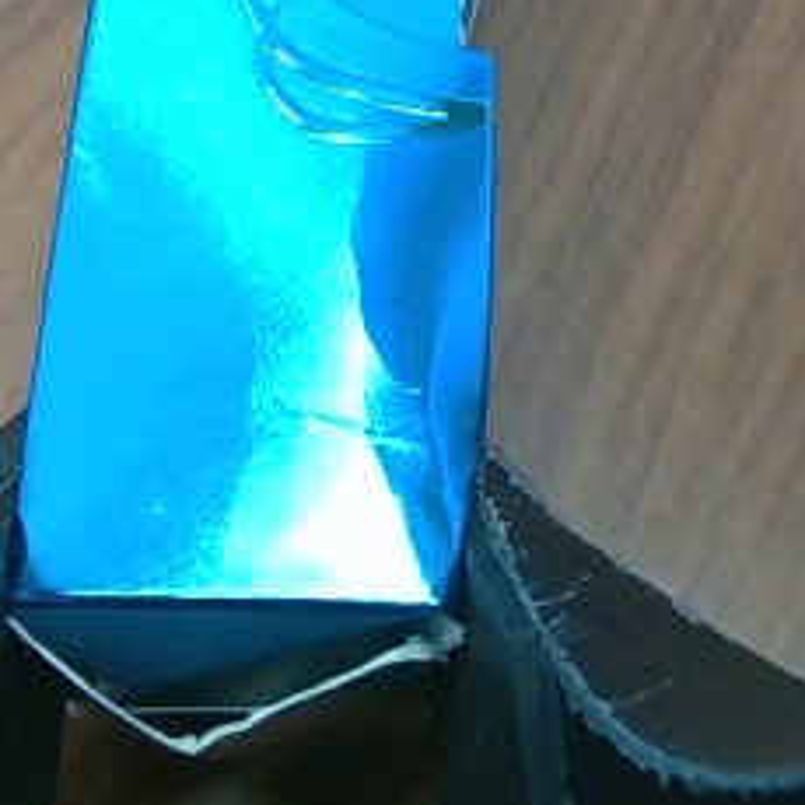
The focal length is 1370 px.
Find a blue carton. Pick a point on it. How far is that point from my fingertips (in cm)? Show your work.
Where the fingertips would meet: pixel (254, 451), depth ≈ 14.8 cm
Blue carton: pixel (257, 407), depth ≈ 11.5 cm
Forward = object depth - fingertip depth = 11.5 - 14.8 = -3.3 cm
Right of the fingertips ≈ 0.2 cm
Down from the fingertips ≈ -0.9 cm
Total distance = √(forward² + right² + down²) = √((-3.3)² + 0.2² + (-0.9)²) = 3.4 cm
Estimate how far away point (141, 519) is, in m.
0.111
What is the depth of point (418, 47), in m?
0.130
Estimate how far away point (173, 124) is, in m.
0.127
